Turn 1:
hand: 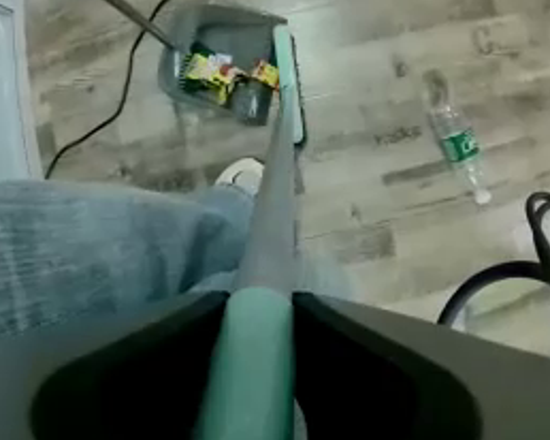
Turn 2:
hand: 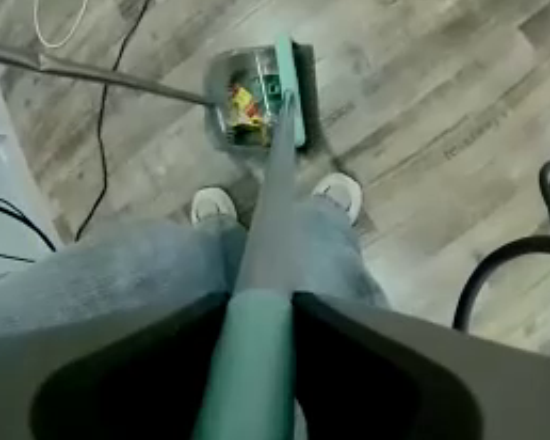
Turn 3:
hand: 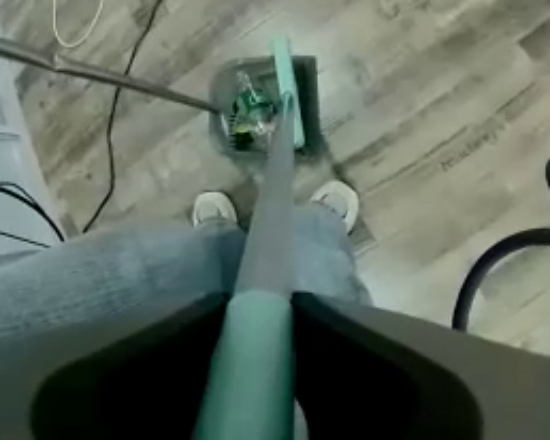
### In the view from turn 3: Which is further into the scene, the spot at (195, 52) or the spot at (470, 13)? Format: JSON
{"value": "spot at (195, 52)"}

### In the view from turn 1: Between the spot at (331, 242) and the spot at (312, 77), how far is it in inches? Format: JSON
{"value_in": 15.1}

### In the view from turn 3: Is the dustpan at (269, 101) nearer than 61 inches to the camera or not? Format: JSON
{"value": true}

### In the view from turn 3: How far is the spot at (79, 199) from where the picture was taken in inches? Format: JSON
{"value_in": 38.3}

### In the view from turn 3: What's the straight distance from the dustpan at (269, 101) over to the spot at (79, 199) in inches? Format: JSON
{"value_in": 28.1}

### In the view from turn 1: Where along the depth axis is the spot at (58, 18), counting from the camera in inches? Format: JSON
{"value_in": 26.4}

